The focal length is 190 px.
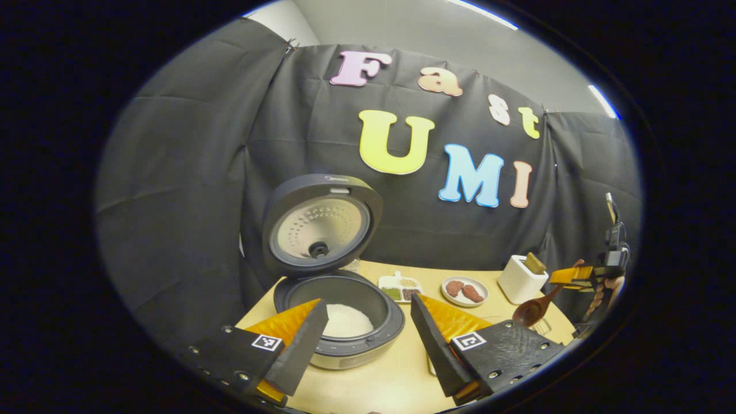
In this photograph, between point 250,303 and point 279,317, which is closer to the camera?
point 279,317

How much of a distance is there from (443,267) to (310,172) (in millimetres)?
909

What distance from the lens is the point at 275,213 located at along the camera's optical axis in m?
0.27

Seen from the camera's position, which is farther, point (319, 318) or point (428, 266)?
point (428, 266)

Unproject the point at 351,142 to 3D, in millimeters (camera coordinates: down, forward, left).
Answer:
(-364, 789, 84)

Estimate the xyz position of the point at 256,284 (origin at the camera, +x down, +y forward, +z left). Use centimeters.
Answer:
(49.7, 88.9, 68.7)

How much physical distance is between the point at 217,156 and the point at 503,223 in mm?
1574

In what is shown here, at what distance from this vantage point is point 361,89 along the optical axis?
28.80 inches

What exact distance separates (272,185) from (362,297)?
713mm

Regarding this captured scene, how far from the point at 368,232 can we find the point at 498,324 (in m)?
0.37

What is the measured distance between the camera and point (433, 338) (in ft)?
0.24

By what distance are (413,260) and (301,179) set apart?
805 millimetres

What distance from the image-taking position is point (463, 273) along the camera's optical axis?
0.83 meters

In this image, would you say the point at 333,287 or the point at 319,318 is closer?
the point at 319,318

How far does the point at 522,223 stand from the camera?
93.2 centimetres

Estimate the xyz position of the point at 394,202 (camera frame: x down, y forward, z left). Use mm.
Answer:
(-52, 852, -119)

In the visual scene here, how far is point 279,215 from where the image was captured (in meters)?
0.28

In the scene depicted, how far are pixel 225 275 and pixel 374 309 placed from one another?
766 millimetres

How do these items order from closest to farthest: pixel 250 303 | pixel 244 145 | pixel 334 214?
1. pixel 334 214
2. pixel 244 145
3. pixel 250 303

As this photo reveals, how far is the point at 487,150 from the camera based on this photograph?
82.3cm

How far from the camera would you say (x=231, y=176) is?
669mm

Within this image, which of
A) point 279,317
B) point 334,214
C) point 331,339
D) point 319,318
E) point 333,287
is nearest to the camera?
point 279,317

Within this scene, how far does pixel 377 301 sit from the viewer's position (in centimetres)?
38.9
